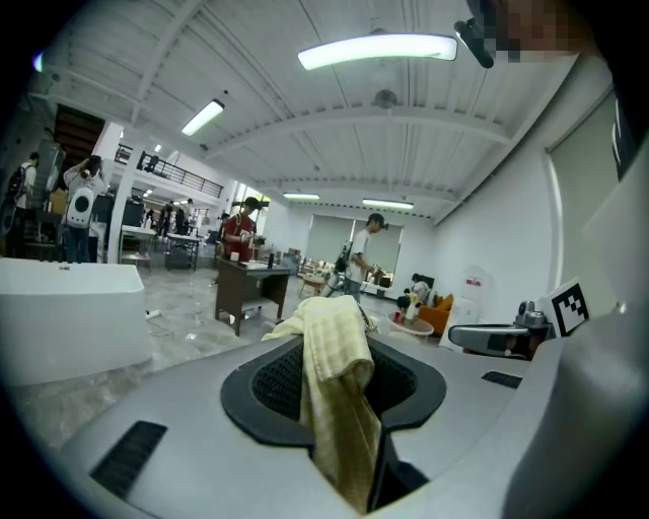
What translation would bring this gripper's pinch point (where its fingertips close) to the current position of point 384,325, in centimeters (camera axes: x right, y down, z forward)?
(102.9, 116.8, 244.5)

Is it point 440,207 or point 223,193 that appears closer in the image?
point 440,207

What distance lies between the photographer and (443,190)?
2581mm

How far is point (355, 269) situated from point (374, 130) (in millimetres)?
1938

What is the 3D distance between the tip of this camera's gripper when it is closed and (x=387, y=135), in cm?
255.6

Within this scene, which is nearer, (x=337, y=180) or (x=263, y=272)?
(x=263, y=272)

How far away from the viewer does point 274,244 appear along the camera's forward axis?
17.309ft

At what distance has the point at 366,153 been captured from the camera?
7.450 ft

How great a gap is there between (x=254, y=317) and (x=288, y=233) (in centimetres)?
366.9

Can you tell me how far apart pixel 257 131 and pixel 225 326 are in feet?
9.542

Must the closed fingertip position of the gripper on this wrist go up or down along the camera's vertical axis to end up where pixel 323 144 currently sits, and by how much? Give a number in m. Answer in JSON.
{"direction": "up", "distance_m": 1.999}

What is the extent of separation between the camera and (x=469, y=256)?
215.1 cm

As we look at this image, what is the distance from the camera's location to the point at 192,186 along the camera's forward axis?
3595 millimetres

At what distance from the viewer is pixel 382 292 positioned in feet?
15.444

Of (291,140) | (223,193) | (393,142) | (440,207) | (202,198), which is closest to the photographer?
(393,142)

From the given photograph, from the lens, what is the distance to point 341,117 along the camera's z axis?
4.725ft

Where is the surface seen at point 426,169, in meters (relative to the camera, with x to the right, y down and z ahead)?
(1.737, -1.568, 2.201)

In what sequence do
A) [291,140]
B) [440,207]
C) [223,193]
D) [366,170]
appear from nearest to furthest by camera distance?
[291,140] < [366,170] < [440,207] < [223,193]

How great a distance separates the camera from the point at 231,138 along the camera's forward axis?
2.199m

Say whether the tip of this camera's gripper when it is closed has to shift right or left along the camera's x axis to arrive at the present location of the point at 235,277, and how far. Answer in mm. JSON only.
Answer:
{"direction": "left", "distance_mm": 935}

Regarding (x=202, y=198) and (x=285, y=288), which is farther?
(x=202, y=198)

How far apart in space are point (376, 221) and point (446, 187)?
2.159 meters

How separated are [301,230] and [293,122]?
3479 mm

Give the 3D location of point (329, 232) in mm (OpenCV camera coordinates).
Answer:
(50, -858, 4980)

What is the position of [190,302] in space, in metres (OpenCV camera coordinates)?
(-1.892, 0.607, 1.653)

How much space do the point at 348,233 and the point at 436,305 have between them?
124.91 inches

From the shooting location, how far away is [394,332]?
71.83 inches
